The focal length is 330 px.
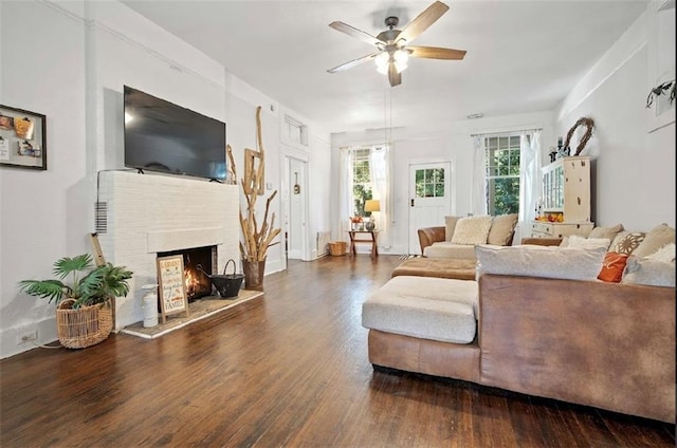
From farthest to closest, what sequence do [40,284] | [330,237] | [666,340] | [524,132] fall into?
1. [330,237]
2. [524,132]
3. [40,284]
4. [666,340]

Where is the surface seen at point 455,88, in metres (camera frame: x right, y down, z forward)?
(1.73, -2.01, 4.95)

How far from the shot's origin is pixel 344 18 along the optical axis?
3088 mm

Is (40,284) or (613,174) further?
(613,174)

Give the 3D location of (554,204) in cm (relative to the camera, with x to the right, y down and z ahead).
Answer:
(315, -28, 487)

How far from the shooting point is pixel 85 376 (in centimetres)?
203

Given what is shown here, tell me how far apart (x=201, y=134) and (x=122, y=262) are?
5.35 feet

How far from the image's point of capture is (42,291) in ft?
7.55

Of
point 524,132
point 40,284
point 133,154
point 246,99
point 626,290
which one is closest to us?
point 626,290

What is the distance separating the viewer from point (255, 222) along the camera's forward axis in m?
4.60

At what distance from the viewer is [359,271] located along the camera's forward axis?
5.44 m

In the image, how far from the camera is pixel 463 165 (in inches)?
268

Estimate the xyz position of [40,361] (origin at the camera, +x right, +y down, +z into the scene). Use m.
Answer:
(-1.98, 0.92, 2.23)

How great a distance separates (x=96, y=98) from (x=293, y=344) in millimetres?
2604

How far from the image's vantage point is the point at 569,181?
14.0ft

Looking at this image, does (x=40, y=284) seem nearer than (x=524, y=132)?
Yes

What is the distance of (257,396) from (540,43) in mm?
4328

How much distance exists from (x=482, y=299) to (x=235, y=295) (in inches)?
108

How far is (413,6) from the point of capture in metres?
2.94

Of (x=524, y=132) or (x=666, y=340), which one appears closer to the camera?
(x=666, y=340)

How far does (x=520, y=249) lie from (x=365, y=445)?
1216 mm

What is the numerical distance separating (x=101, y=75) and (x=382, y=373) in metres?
3.24

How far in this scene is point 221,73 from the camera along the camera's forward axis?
4168mm
